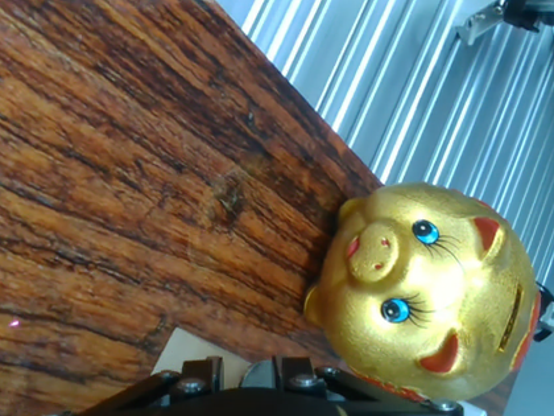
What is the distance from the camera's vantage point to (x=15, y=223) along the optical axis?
0.23 metres

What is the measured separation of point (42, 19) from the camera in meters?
0.22

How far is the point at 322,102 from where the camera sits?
14.25 inches

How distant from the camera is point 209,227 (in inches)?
12.11

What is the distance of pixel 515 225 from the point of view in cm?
68.8

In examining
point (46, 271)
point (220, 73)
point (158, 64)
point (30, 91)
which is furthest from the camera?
point (220, 73)

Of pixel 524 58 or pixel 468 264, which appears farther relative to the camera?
pixel 524 58

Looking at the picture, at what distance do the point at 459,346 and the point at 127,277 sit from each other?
6.71 inches

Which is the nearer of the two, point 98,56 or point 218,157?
point 98,56

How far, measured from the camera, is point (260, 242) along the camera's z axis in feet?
1.12

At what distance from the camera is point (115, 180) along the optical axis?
0.840 ft

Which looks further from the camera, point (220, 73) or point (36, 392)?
point (220, 73)

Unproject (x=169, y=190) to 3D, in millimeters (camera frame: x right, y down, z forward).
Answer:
(-51, -8, 281)

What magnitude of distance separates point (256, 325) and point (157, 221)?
0.359ft

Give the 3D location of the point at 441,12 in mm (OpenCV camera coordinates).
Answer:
(123, -146, 451)

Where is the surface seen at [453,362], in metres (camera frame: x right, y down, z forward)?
(0.089, 0.078, 0.306)

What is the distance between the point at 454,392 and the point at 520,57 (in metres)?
0.38

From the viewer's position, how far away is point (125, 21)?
0.24 metres

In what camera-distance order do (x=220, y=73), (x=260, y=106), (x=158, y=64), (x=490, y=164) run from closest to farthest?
(x=158, y=64) < (x=220, y=73) < (x=260, y=106) < (x=490, y=164)

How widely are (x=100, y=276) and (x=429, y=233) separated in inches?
6.85

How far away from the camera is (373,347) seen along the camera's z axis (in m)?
0.33

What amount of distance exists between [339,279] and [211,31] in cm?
15.0

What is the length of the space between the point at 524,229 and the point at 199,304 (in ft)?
1.71
